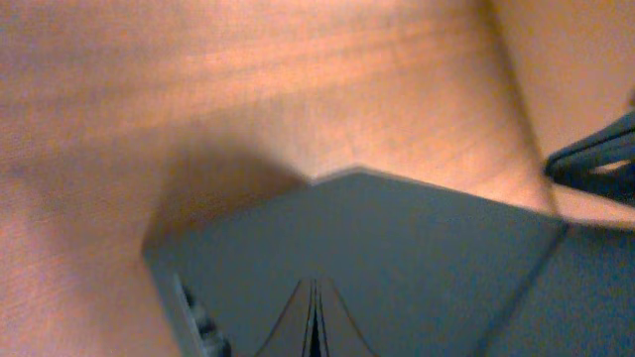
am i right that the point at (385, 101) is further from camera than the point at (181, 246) yes
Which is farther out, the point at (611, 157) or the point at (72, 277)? point at (72, 277)
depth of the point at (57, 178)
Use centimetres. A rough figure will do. 25
